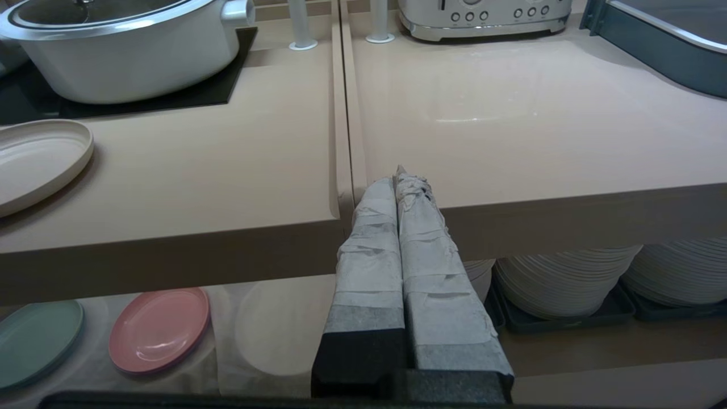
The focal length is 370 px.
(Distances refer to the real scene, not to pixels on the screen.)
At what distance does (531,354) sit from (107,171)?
752 millimetres

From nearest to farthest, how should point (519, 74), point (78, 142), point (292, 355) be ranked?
1. point (78, 142)
2. point (519, 74)
3. point (292, 355)

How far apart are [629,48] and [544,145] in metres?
0.317

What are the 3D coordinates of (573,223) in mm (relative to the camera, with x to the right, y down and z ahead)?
(209, 19, 362)

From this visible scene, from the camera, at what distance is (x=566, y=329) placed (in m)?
0.712

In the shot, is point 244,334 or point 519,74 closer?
point 519,74

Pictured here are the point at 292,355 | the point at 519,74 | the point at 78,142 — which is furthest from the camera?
the point at 292,355

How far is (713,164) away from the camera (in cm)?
35.9

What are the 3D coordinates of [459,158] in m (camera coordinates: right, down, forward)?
(0.103, -0.050, 0.396)

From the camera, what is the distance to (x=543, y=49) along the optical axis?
59.7cm

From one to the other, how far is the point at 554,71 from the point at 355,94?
12.00 inches

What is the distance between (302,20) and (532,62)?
0.391 meters

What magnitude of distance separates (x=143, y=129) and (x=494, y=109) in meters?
0.465

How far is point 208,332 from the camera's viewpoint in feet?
2.256

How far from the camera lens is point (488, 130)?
0.432m

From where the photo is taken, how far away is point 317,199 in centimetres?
36.2

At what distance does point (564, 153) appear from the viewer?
1.279 ft

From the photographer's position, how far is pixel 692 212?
0.363 metres

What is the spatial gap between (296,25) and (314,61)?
82 mm

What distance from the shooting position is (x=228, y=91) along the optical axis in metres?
0.550

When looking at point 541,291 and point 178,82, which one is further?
point 541,291

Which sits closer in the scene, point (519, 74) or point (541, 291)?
point (519, 74)

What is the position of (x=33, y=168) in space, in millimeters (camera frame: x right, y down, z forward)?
(-397, -43, 433)
